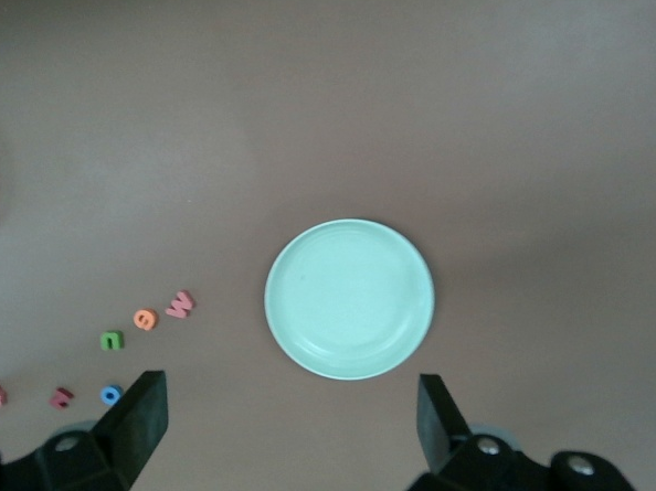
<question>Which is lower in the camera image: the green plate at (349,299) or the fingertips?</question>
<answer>The fingertips</answer>
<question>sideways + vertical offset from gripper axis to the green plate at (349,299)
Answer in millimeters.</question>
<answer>Right 45 mm, then down 70 mm</answer>
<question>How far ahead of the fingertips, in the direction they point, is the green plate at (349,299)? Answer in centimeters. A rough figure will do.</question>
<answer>36 cm</answer>
